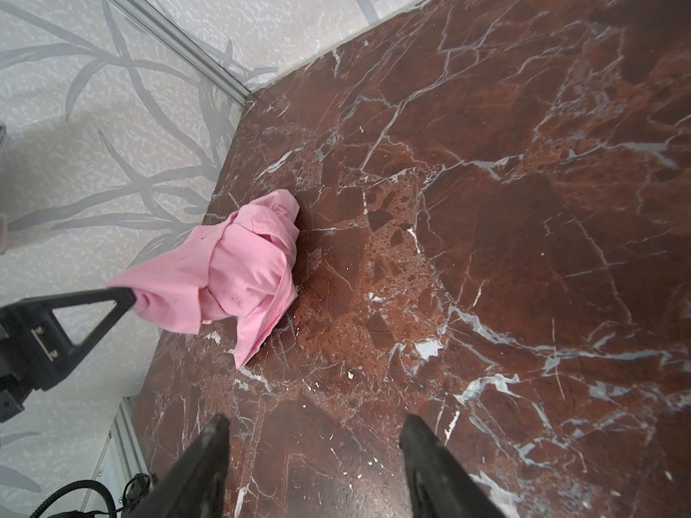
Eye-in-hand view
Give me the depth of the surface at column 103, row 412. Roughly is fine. 58 cm
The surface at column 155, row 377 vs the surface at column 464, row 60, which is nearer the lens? The surface at column 464, row 60
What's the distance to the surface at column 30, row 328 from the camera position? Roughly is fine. 19 cm
